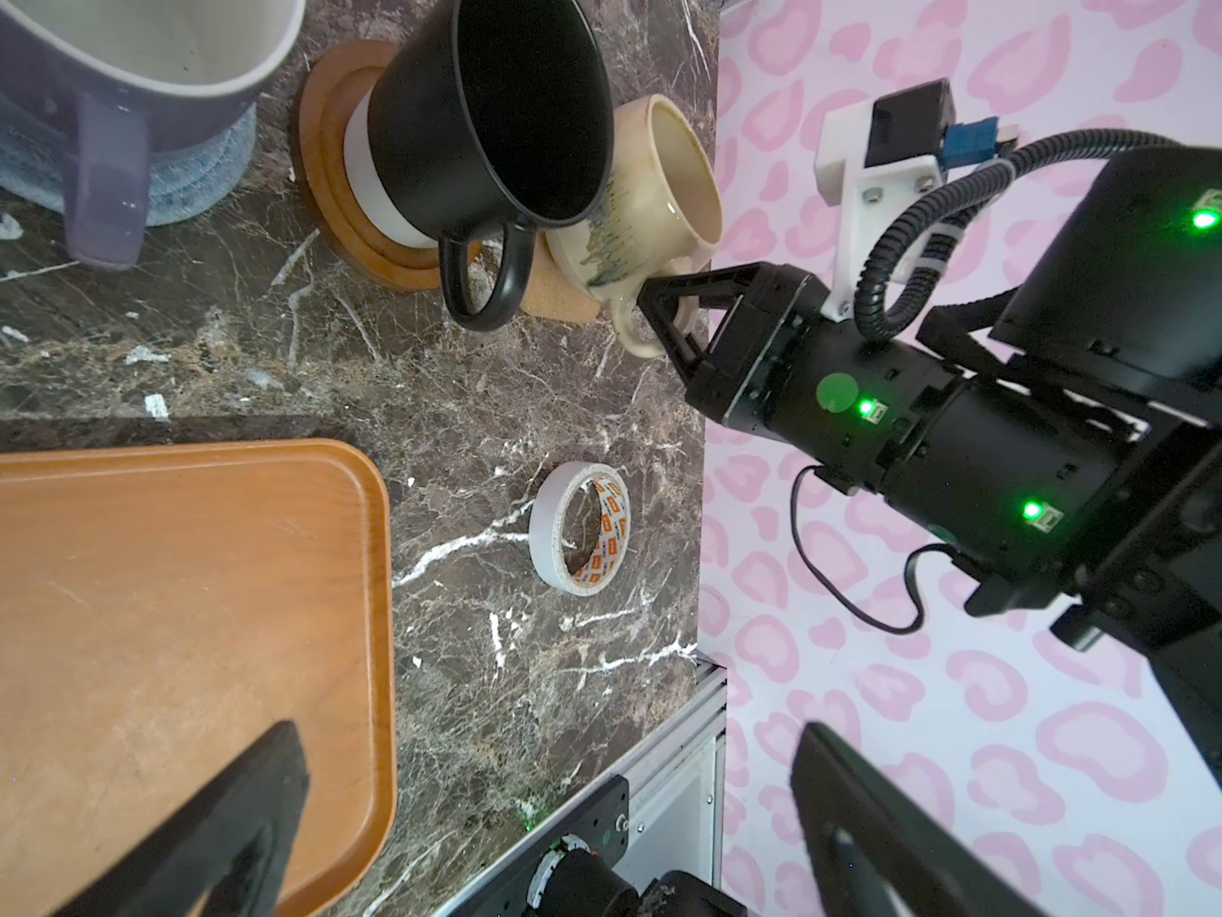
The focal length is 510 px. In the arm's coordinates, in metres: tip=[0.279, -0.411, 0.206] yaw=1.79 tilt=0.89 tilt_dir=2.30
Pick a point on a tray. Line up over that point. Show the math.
Tray: pixel (92, 613)
Spot straight below the gripper: (213, 561)
Error right in the picture: about -0.040 m
Error up in the picture: about -0.010 m
Picture right, in the arm's axes = (cos(yaw), sin(yaw)) = (cos(1.79), sin(1.79)) = (-0.217, 0.976)
Picture up, in the arm's axes = (-sin(yaw), cos(yaw)) = (-0.976, -0.217)
Move = error right * picture right + error up * picture up = -0.040 * (-0.217, 0.976) + (-0.010) * (-0.976, -0.217) = (0.018, -0.037) m
New position = tip + move = (0.279, -0.411) + (0.018, -0.037) = (0.297, -0.448) m
Length of the move = sqrt(0.018^2 + (-0.037)^2) = 0.041 m
Lined up before the move (within 0.02 m)? 0.041 >= 0.02, so no
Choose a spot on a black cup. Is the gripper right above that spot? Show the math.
Black cup: pixel (458, 160)
Spot straight below the gripper: (213, 561)
Error right in the picture: about 0.057 m
Error up in the picture: about 0.145 m
Picture right, in the arm's axes = (cos(yaw), sin(yaw)) = (cos(1.79), sin(1.79)) = (-0.217, 0.976)
Picture up, in the arm's axes = (-sin(yaw), cos(yaw)) = (-0.976, -0.217)
Move = error right * picture right + error up * picture up = 0.057 * (-0.217, 0.976) + 0.145 * (-0.976, -0.217) = (-0.154, 0.024) m
New position = tip + move = (0.279, -0.411) + (-0.154, 0.024) = (0.125, -0.387) m
Length of the move = sqrt((-0.154)^2 + 0.024^2) = 0.156 m
Lined up (within 0.02 m)? 0.156 >= 0.02, so no
